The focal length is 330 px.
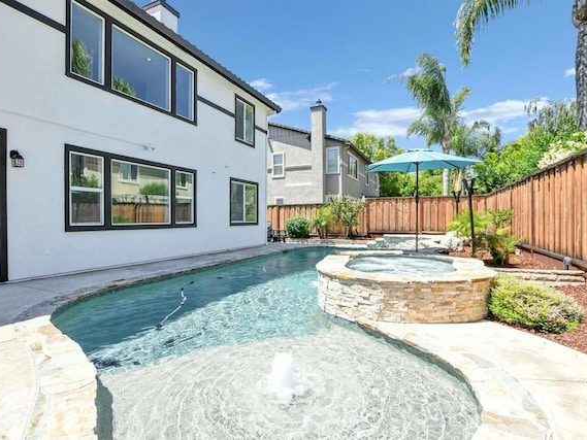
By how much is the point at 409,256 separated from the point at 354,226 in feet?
31.4

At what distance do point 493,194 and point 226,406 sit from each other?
41.9 feet

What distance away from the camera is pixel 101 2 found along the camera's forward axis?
7.10 m

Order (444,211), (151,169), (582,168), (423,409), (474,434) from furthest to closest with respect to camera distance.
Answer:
1. (444,211)
2. (151,169)
3. (582,168)
4. (423,409)
5. (474,434)

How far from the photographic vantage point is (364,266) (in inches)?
242

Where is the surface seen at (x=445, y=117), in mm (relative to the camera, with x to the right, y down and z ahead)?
(10392, -7019, 23164)

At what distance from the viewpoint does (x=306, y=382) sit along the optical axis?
9.66ft

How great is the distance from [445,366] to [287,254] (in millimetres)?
9472

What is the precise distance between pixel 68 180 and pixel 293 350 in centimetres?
592

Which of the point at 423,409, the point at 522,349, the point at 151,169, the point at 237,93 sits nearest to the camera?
the point at 423,409

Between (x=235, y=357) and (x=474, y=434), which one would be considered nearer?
(x=474, y=434)

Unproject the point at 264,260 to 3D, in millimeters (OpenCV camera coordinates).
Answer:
(-945, 1299, 10669)

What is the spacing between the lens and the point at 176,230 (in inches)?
375

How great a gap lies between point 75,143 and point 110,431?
6.41 m

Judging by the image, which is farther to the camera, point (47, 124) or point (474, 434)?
point (47, 124)

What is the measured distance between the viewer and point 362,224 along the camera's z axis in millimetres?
17208

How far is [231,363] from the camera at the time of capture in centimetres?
333

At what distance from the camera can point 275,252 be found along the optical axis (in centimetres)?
1172

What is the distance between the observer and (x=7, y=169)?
566cm

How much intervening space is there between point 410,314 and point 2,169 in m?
6.99

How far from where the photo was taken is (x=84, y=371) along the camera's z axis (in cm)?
255

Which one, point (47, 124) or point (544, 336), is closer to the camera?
point (544, 336)

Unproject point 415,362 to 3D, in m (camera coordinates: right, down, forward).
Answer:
(1.21, 1.42, 3.35)
